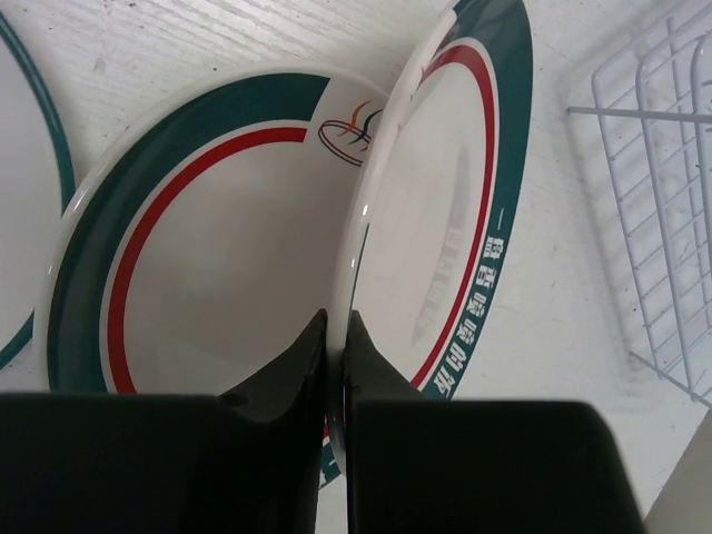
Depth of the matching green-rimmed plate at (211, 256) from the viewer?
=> Approximately 19.7 cm.
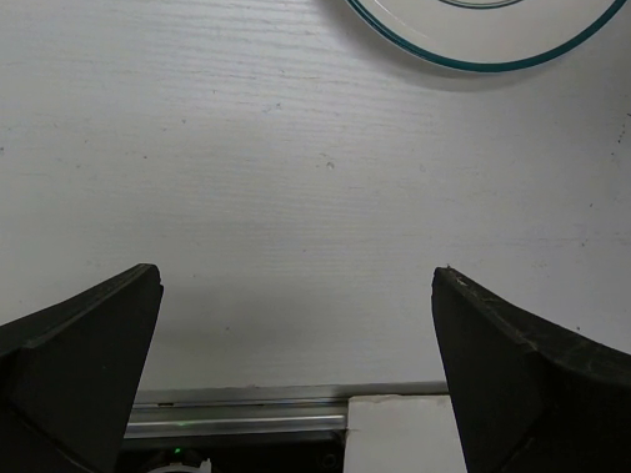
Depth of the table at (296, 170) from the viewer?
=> Approximately 26.8 cm.
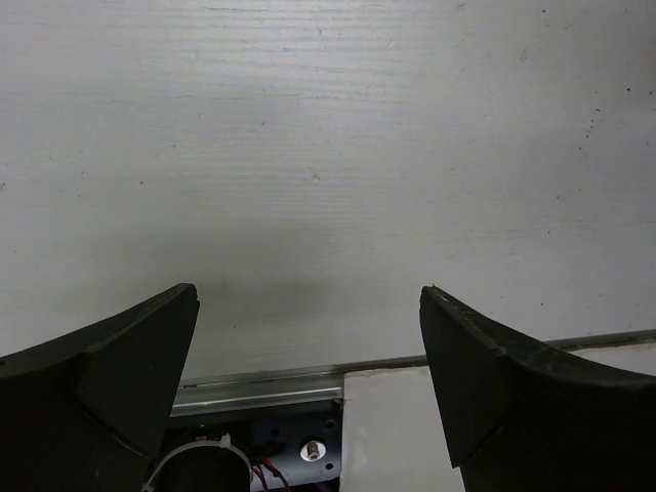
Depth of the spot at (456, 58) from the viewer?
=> Approximately 22.8 cm.
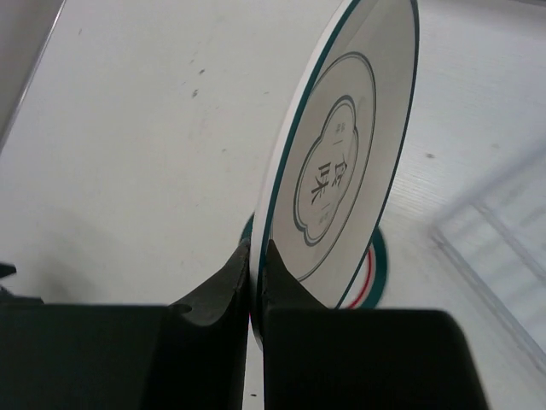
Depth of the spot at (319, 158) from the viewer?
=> Approximately 16.6 cm.
